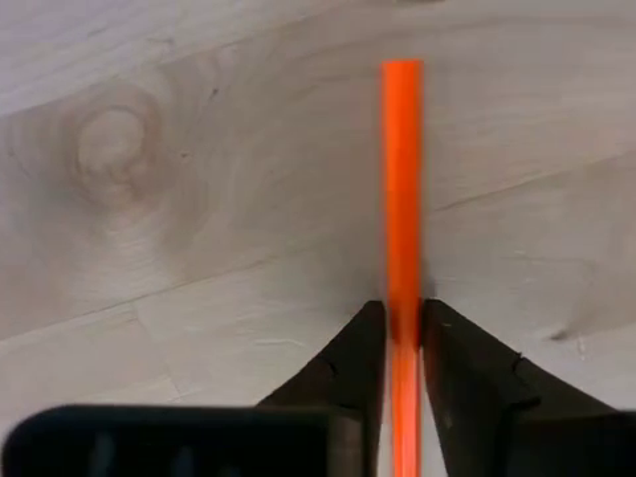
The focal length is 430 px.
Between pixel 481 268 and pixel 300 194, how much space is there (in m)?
0.045

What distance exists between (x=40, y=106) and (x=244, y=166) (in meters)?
0.040

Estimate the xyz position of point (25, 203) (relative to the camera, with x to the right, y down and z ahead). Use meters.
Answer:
(-0.060, -0.007, 0.094)

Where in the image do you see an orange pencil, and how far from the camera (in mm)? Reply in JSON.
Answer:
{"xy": [402, 187], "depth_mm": 88}

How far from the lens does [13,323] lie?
0.104 meters

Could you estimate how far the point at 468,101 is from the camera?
0.083 meters

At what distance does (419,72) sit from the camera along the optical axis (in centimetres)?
8.1

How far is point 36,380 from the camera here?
0.363 feet

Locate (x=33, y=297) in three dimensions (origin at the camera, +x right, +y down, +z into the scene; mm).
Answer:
(-64, 13, 102)

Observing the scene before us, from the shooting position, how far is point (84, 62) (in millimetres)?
83

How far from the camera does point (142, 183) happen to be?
9.1 cm

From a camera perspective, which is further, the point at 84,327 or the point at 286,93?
the point at 84,327

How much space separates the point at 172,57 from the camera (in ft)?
0.270

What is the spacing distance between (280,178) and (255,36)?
2.7cm

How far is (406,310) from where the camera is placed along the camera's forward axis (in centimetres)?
9.5

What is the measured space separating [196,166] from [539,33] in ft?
0.237

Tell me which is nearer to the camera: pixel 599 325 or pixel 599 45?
pixel 599 45
